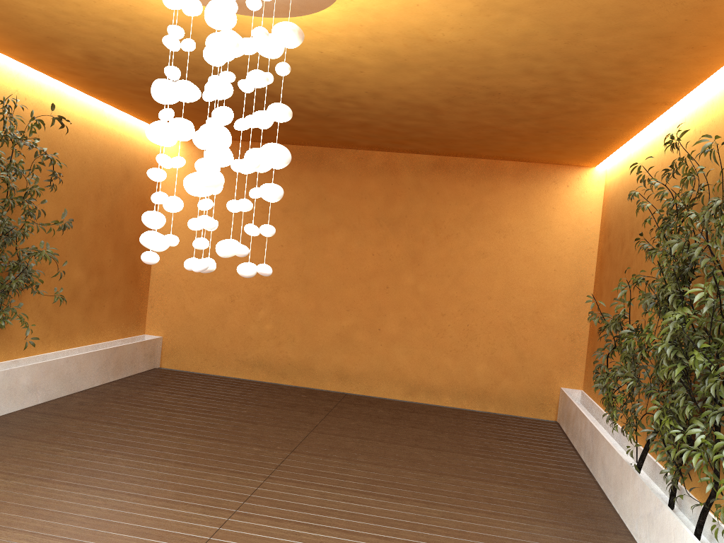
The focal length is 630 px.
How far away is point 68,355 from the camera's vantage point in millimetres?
6565

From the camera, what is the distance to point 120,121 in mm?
7099

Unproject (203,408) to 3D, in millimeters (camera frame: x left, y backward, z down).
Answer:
(1581, -6246, 1363)

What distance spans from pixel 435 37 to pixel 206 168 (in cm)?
165

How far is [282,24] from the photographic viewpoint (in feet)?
9.86

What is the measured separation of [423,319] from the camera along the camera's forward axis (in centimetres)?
760

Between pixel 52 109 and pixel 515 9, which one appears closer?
pixel 515 9

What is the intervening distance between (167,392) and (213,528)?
11.3 ft

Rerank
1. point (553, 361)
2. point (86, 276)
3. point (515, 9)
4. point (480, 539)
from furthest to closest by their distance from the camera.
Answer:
1. point (553, 361)
2. point (86, 276)
3. point (480, 539)
4. point (515, 9)

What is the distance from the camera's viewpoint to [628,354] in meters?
3.65

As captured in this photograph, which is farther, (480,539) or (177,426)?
(177,426)

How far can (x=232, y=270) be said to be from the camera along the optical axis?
7.98m

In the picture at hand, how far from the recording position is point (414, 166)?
7629 mm

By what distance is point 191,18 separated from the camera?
3849 millimetres

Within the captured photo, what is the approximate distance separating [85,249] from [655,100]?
5.60 meters

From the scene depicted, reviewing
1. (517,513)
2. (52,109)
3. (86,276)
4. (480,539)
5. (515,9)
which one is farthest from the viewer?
(86,276)

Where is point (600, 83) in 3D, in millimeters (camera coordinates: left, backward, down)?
(-1635, -4296, -1286)

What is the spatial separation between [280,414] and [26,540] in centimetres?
321

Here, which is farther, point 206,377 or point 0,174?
point 206,377

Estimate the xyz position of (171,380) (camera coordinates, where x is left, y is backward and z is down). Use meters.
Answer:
(2.24, -7.36, 1.28)

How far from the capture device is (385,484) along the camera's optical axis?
4.60m

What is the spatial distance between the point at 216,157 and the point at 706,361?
2.64 m

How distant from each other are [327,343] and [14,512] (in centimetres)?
454
